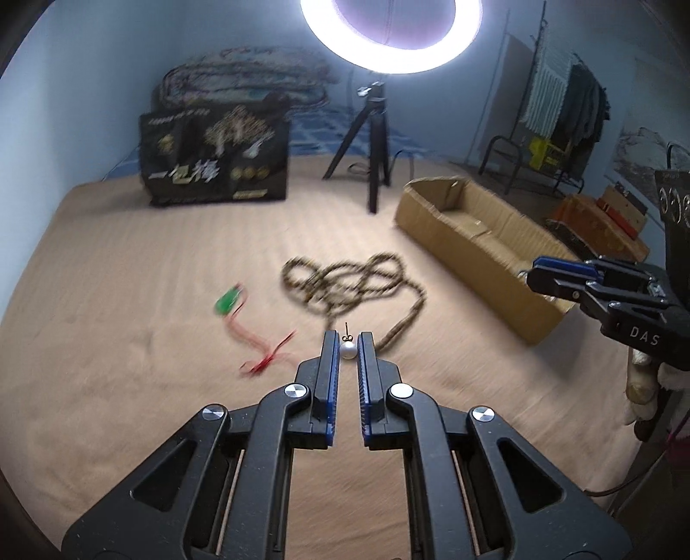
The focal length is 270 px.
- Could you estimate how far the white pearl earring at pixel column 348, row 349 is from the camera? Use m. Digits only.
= 0.120
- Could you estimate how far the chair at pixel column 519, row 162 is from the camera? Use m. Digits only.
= 1.454
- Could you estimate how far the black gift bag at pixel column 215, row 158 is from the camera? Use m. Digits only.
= 0.320
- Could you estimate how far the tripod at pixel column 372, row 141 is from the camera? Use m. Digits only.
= 0.364
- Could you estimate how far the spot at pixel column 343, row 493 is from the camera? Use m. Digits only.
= 0.129
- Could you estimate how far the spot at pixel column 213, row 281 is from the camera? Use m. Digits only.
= 0.244
